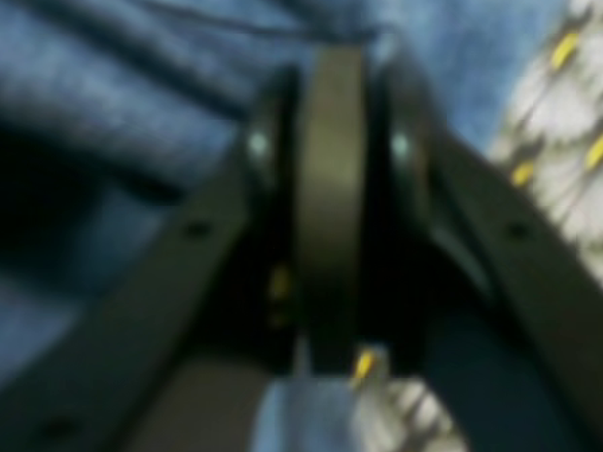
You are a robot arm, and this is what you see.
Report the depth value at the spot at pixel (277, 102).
approximately 0.103 m

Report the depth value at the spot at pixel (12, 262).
approximately 0.156 m

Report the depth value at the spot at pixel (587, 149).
approximately 0.190 m

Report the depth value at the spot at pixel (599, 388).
approximately 0.060 m

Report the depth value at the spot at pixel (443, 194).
approximately 0.090 m

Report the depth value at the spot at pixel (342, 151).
approximately 0.090 m

